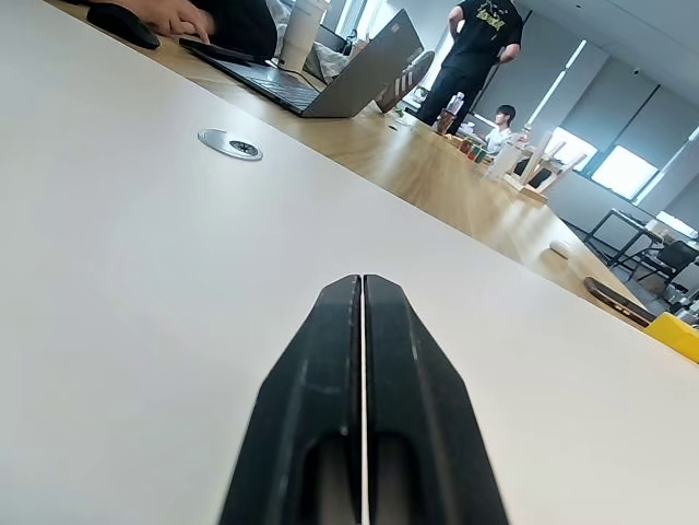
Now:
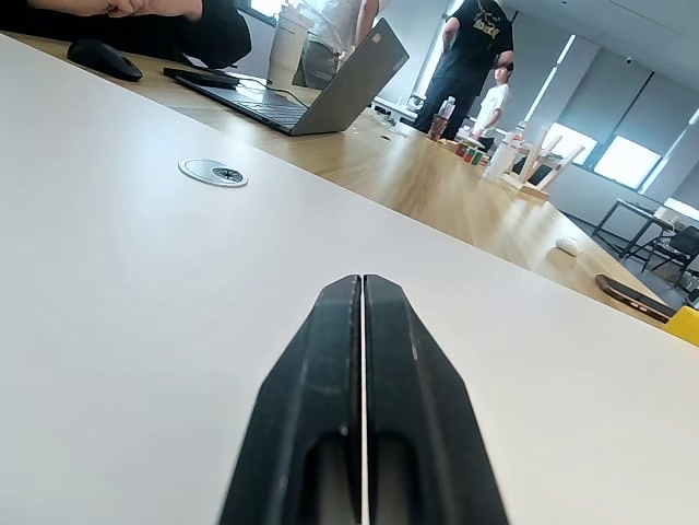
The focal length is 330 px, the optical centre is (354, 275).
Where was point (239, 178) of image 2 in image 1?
[254, 153]
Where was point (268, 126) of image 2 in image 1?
[280, 105]
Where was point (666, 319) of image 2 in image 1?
[647, 324]
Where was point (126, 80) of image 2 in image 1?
[144, 47]
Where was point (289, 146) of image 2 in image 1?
[300, 127]
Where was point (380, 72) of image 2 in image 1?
[395, 62]
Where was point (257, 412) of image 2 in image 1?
on the gripper
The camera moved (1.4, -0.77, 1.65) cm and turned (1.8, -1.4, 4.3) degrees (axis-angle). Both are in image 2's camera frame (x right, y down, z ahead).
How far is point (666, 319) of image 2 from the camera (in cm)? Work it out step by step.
In image 1: (647, 324)
Lens distortion: small
With the camera's turn undone = (647, 324) rotated by (-1.8, 1.4, -4.3) degrees = (666, 313)
Shift in y = 313 - 319 = -6 px, too small to triangulate
Estimated depth ≈ 48.5 cm
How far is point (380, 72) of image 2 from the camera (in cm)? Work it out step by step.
In image 1: (395, 62)
Lens distortion: small
With the camera's turn undone = (395, 62) rotated by (-1.8, 1.4, -4.3) degrees = (387, 73)
Shift in x = 387 - 380 = 7 px, too small to triangulate
Estimated depth ≈ 62.1 cm
